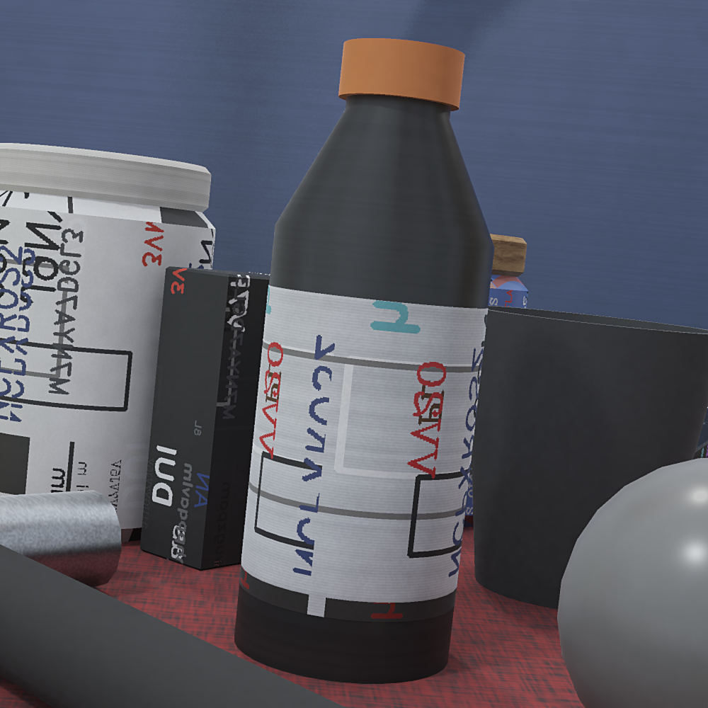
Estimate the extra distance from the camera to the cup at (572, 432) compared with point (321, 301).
7.9 centimeters
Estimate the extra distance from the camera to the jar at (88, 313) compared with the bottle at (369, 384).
10.0 centimeters
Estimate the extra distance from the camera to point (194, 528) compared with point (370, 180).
9.1 centimeters
